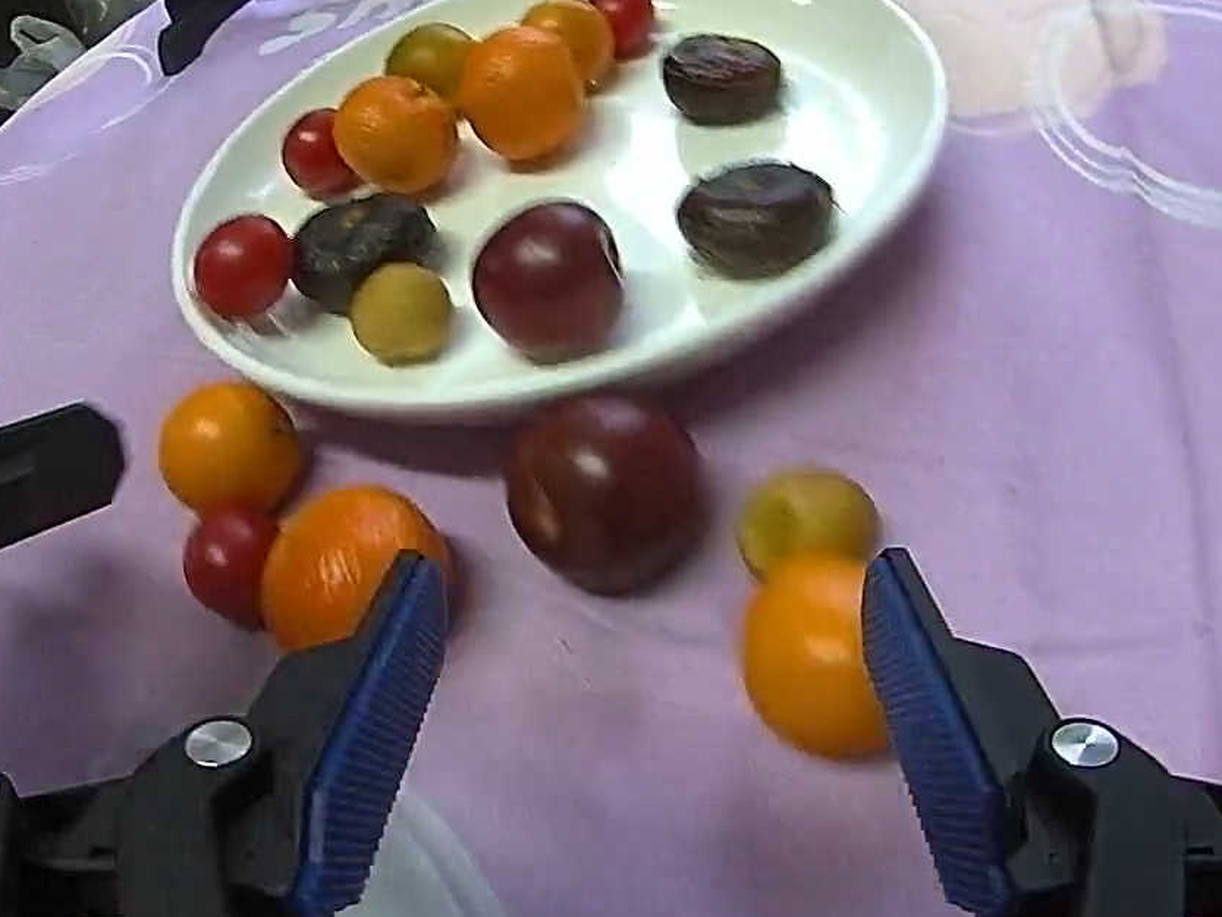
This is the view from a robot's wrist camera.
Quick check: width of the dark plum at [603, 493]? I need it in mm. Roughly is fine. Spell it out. Forty-one millimetres
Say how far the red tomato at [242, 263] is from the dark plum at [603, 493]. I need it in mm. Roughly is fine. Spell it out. One hundred thirty-five millimetres
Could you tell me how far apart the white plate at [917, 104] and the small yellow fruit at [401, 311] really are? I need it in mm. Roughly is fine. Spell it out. One hundred sixty-two millimetres
